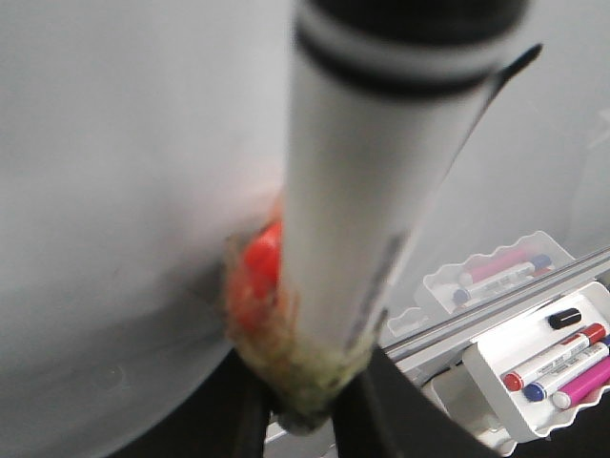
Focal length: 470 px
From the hand camera, give the marker at pixel x=554, y=357's vertical offset from the gripper centerline. Give it in cm.
Answer: Down: 21.4 centimeters
Where is the marker at pixel x=554, y=357 left-right relative to the gripper fingers, and how far (cm)?
Answer: Right: 23.8 centimeters
